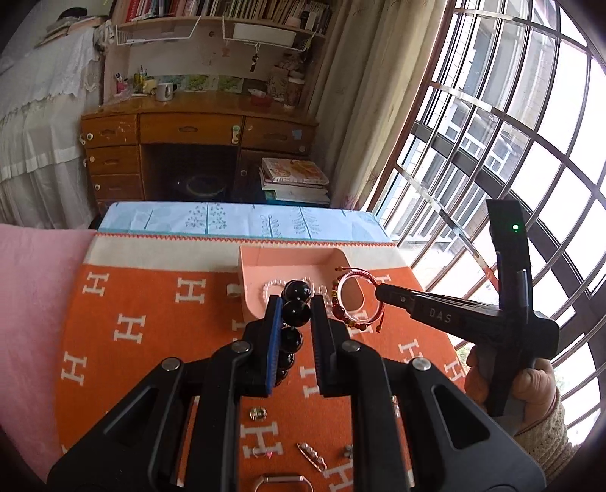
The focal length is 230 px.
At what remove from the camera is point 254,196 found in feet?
3.905

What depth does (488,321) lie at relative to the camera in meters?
0.098

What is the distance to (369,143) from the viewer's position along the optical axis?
0.652 m

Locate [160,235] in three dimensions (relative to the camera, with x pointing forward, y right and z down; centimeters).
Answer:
(37.6, -25.2, -0.3)

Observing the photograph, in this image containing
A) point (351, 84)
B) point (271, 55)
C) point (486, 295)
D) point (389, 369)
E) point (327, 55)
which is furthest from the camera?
point (271, 55)

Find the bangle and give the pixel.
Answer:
[354,299]

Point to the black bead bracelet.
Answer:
(296,311)

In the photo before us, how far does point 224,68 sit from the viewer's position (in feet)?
3.641

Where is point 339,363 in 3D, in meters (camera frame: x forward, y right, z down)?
(0.074, 0.015, 0.046)

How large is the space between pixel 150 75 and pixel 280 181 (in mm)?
1169

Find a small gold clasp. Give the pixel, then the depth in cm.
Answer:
(258, 413), 21.6 cm

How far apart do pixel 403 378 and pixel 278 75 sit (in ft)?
4.845

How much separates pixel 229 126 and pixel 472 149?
94.9 cm

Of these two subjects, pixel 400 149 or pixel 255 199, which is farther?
pixel 255 199

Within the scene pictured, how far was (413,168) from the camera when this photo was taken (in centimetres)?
79.3

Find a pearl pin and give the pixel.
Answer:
(311,456)

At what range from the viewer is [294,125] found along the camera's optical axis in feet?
3.213

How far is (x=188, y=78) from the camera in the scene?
1.079m

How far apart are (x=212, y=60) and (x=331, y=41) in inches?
28.65

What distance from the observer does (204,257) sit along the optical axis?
1.220 ft

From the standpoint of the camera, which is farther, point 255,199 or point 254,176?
point 255,199
